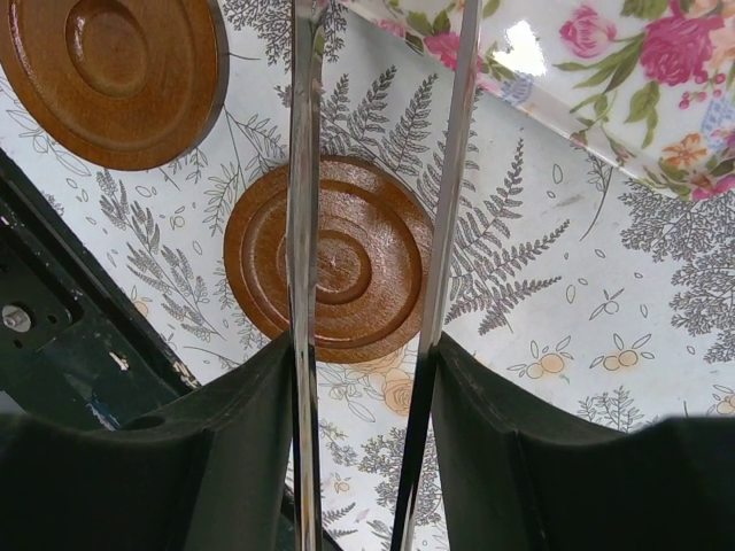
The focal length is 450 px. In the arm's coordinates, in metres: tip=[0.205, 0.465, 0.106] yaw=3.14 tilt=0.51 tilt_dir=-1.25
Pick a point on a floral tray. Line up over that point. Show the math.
Floral tray: at (628, 77)
Going straight down, the gripper lands at: (393, 261)
Error right in the image ~ 0.092 m
Error up in the image ~ 0.081 m
Image right, in the arm's axes = (cos(yaw), sin(yaw)) = (cos(3.14), sin(3.14)) = (-1.000, 0.002)
Image up, in the arm's axes = (-sin(yaw), cos(yaw)) = (-0.002, -1.000)
Move = error right * image right + error up * image up = 0.092 * (-1.000, 0.002) + 0.081 * (-0.002, -1.000) = (-0.092, -0.081) m
Target = tip + move = (0.205, 0.465) + (-0.092, -0.081) = (0.113, 0.384) m
Distance to move = sqrt((-0.092)**2 + (-0.081)**2) = 0.123 m
Lined up already (within 0.02 m)? 0.123 >= 0.02, so no
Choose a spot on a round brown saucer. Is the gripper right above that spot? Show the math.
Round brown saucer: at (376, 230)
Going straight down, the gripper lands at: (393, 261)
Error right in the image ~ -0.008 m
Error up in the image ~ 0.016 m
Image right, in the arm's axes = (cos(yaw), sin(yaw)) = (cos(3.14), sin(3.14)) = (-1.000, 0.002)
Image up, in the arm's axes = (-sin(yaw), cos(yaw)) = (-0.002, -1.000)
Move = error right * image right + error up * image up = -0.008 * (-1.000, 0.002) + 0.016 * (-0.002, -1.000) = (0.008, -0.016) m
Target = tip + move = (0.205, 0.465) + (0.008, -0.016) = (0.213, 0.449) m
Distance to move = sqrt(0.008**2 + (-0.016)**2) = 0.018 m
Lined up (within 0.02 m)? 0.018 < 0.02, so yes
